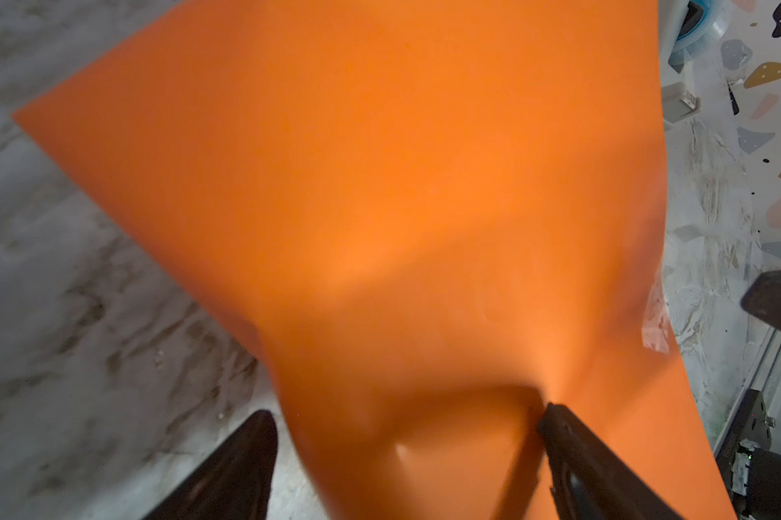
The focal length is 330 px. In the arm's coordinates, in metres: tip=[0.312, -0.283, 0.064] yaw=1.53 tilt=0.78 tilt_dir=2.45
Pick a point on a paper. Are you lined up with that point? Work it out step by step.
Paper: at (405, 162)
Where the gripper would land if it went straight down: (411, 424)
Gap right in the image: about -0.015 m
Gap up in the image: about 0.064 m
Image right, in the arm's axes = (cos(yaw), sin(yaw)) = (cos(1.53), sin(1.53)) = (0.041, 0.999)
Image up, in the arm's axes = (-sin(yaw), cos(yaw)) = (-0.999, 0.041)
Move = gap right * image right + gap up * image up = -0.015 * (0.041, 0.999) + 0.064 * (-0.999, 0.041) = (-0.065, -0.012) m
New position = tip + move = (0.312, -0.283) + (-0.065, -0.012) = (0.247, -0.295) m
Length of the move = sqrt((-0.065)^2 + (-0.012)^2) = 0.066 m
Lined up (within 0.02 m)? 0.066 >= 0.02, so no
